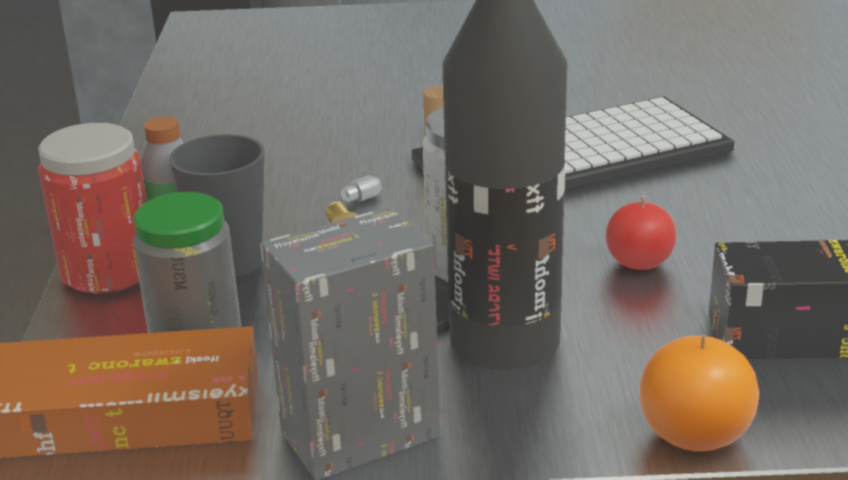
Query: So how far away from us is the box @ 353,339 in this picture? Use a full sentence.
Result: In this image, the depth of the box @ 353,339 is roughly 82.2 cm.
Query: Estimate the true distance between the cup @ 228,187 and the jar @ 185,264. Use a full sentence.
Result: The vector from the cup @ 228,187 to the jar @ 185,264 has a length of 11.8 cm.
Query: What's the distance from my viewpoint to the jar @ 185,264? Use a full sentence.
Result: The scene depth at the jar @ 185,264 is 94.7 cm.
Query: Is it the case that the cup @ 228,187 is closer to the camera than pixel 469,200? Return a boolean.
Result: False
